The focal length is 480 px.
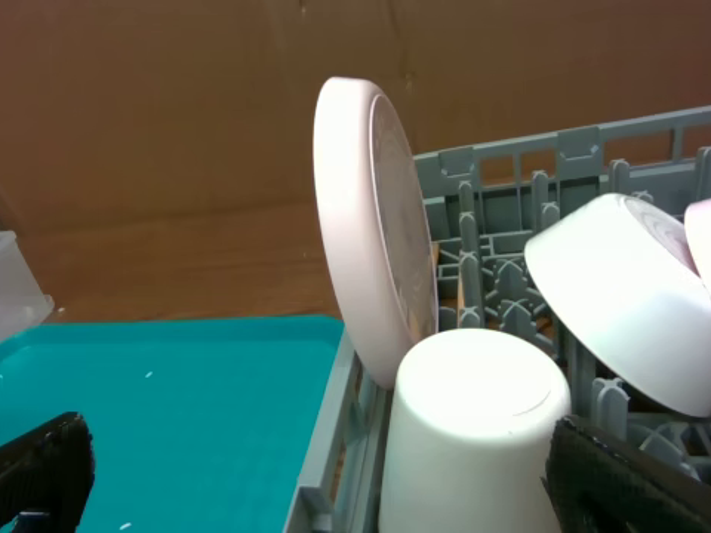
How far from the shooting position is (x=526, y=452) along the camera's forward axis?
148 mm

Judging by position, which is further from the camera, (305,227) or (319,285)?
(305,227)

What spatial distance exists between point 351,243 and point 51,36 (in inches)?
27.72

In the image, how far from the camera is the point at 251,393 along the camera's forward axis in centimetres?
36.5

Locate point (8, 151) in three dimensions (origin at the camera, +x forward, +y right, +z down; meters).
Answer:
(0.780, -0.600, -0.199)

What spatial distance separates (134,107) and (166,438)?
1.700 ft

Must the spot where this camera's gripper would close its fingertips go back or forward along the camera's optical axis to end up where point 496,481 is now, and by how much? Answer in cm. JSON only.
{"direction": "forward", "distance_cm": 5.4}

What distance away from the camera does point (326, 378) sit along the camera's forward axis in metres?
0.36

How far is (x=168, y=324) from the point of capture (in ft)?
1.49

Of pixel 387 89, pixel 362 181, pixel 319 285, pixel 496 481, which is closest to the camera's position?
pixel 496 481

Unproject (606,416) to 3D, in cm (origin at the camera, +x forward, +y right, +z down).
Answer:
(19.4, 9.7, 5.8)

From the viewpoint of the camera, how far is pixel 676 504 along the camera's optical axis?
6.6 centimetres

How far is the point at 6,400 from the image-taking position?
1.384 feet

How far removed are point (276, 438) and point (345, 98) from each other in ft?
0.74

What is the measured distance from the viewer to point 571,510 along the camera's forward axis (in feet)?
0.30

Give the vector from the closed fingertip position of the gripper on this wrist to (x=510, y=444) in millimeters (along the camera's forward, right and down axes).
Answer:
(51, 53, 18)

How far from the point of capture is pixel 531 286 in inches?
15.11

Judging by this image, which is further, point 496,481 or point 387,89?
point 387,89

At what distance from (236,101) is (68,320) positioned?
34.5 centimetres

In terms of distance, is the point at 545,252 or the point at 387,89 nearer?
the point at 545,252

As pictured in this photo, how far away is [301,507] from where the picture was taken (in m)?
0.17

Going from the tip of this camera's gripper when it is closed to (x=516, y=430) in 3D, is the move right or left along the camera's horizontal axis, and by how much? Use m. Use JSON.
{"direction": "right", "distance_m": 0.055}

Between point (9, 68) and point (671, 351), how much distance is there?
0.88 m

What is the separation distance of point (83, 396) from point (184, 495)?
17.1cm

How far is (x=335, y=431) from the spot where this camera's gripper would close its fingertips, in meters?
0.10

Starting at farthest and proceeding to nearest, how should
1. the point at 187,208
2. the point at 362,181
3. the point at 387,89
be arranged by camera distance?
the point at 187,208
the point at 387,89
the point at 362,181

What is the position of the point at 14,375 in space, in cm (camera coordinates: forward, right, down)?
(45.3, -34.2, 10.9)
